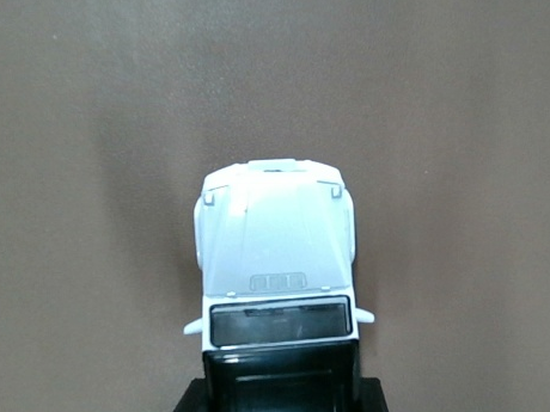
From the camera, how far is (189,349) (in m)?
0.177

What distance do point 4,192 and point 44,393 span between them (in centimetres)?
7.6

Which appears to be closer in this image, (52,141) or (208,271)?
(208,271)

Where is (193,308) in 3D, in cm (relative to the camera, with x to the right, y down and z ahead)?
(-3.0, 3.9, 17.6)

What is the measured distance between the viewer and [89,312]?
0.175m

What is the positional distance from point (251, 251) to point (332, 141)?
2.22 inches

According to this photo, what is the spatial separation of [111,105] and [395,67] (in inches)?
4.04

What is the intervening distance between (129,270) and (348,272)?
0.083 metres

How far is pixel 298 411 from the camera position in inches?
5.08

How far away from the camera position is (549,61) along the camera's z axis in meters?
0.170

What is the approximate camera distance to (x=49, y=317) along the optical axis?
0.576ft

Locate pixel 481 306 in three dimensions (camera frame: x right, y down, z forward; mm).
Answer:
(82, 40, 176)

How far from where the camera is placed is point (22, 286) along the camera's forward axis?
17.4cm

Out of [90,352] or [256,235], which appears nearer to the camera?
[256,235]

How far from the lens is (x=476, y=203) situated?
0.568ft

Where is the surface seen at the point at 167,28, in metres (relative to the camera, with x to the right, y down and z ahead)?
(-0.037, -0.062, 0.168)

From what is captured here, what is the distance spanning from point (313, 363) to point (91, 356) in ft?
0.304

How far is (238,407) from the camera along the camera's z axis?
0.129 m

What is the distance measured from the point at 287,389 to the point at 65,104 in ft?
0.404

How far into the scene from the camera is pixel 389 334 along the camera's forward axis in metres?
0.177
